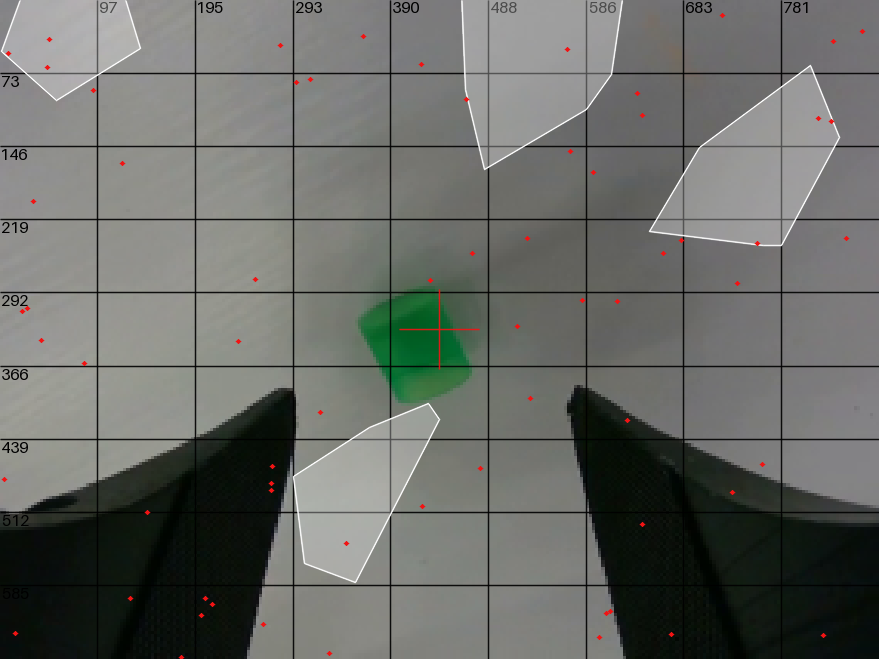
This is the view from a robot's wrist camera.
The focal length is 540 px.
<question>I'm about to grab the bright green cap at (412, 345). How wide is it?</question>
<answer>2.7cm</answer>
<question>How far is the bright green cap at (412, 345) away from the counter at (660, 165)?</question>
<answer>8.9cm</answer>
